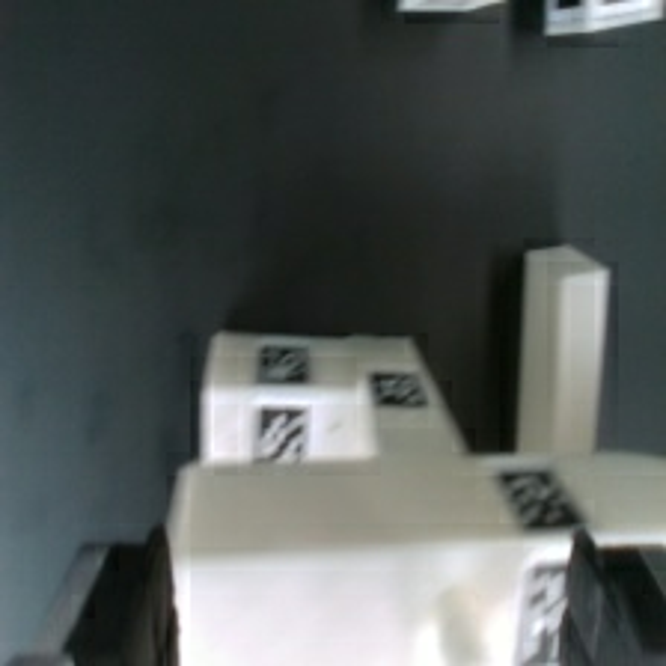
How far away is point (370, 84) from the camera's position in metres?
0.203

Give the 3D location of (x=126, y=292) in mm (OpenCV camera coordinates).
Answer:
(-91, -8, 202)

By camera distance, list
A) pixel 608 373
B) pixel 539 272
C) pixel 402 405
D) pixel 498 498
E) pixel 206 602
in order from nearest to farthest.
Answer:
pixel 206 602 → pixel 498 498 → pixel 402 405 → pixel 539 272 → pixel 608 373

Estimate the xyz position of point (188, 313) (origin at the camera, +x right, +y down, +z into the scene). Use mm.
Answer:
(-66, -3, 208)

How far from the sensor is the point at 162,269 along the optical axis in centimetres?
20.3

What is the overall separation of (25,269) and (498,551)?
0.628ft

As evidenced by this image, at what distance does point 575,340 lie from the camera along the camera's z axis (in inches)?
8.00

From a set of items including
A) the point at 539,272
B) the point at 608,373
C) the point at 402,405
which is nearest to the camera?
the point at 402,405

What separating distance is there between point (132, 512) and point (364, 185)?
0.136m

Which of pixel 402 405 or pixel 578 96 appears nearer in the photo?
pixel 402 405

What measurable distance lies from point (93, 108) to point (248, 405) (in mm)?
91

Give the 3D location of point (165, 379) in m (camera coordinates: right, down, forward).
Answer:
(-0.077, 0.013, 0.211)

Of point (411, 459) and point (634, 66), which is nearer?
point (411, 459)

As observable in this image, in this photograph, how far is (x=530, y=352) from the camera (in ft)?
0.738

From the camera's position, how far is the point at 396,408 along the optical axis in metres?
0.181

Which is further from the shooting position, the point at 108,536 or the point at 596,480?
the point at 108,536

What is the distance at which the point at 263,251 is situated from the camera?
208 millimetres

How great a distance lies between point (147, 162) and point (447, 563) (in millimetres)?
148

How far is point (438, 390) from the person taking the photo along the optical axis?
0.232 metres

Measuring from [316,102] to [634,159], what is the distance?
15.4 centimetres

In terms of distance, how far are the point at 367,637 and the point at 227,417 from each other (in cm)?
8.3

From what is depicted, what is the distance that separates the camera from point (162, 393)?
21.2 cm

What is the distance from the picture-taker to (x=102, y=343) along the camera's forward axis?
20.4 cm
